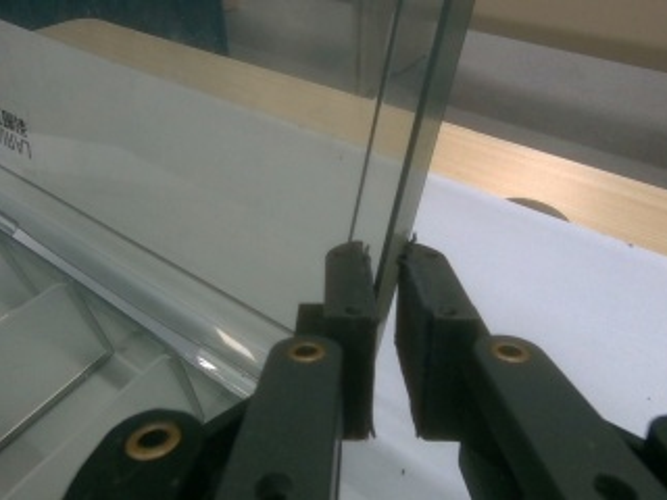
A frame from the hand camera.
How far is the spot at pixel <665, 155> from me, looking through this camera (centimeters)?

roughly 151.3 centimeters

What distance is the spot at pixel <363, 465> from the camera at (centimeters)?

roughly 14.6 centimeters

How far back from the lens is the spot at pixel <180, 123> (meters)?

roughly 0.123 meters

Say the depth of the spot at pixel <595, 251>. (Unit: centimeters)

roughly 21.5 centimeters

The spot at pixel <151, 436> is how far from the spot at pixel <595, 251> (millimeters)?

roughly 218 millimeters

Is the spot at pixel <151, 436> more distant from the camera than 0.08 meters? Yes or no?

no

